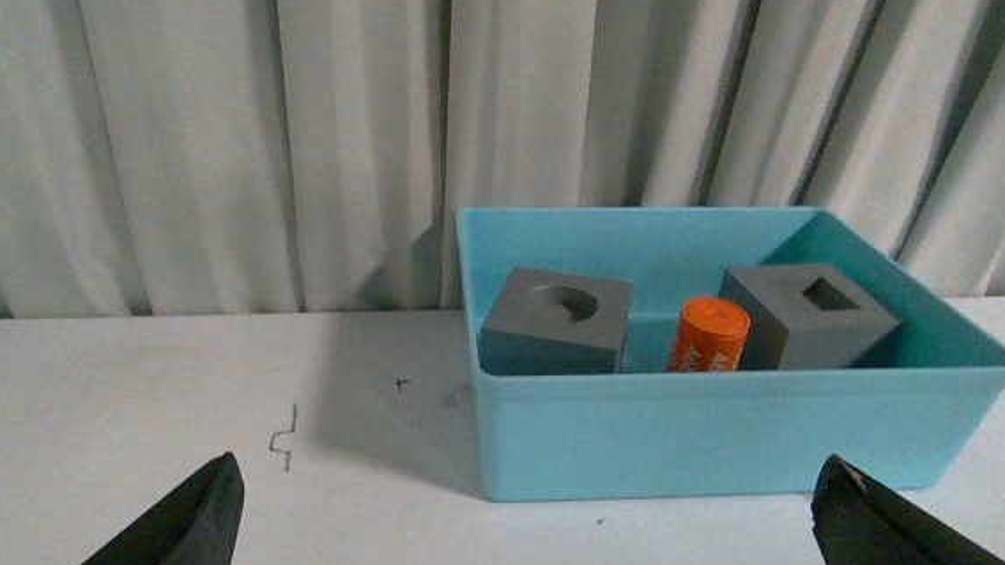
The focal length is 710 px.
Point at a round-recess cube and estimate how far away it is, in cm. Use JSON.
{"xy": [556, 325], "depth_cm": 46.4}
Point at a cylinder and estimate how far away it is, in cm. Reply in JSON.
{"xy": [710, 333], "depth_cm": 44.3}
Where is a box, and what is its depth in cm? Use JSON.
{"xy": [715, 420], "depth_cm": 40.3}
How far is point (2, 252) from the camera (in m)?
0.576
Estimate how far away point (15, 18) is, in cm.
47.7
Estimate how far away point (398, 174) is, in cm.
56.4
